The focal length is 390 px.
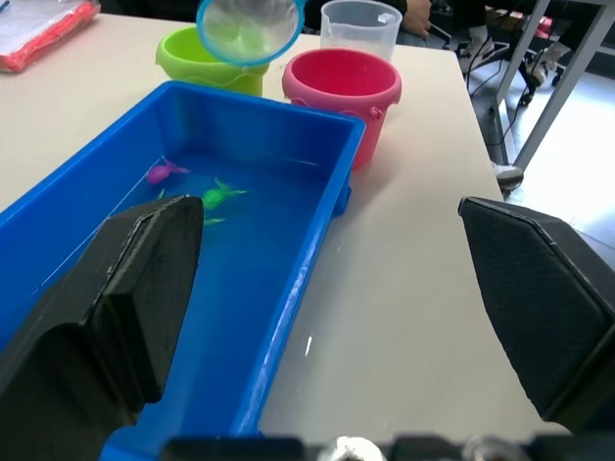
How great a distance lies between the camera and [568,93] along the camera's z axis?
1.108 meters

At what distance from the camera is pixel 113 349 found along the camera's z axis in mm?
57

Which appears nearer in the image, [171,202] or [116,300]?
[116,300]

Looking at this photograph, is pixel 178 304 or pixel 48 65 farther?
pixel 48 65

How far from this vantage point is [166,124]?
328 millimetres

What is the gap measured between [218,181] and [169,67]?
0.115 meters

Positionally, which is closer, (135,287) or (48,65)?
(135,287)

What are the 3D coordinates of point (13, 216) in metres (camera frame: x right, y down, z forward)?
(-0.156, -0.007, 0.200)

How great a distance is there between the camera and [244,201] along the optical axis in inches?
12.31

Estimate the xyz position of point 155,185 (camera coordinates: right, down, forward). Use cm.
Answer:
(-12.7, -3.8, 31.8)

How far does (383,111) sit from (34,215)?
25.9 centimetres

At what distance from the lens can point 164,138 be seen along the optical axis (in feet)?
1.080

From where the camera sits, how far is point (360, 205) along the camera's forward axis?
1.097 ft

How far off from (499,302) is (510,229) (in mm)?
17

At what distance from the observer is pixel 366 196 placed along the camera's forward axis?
34.4 centimetres

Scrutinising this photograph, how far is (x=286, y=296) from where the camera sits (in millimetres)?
149

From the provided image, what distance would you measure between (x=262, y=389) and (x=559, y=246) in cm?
8.7

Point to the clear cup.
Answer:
(360, 18)
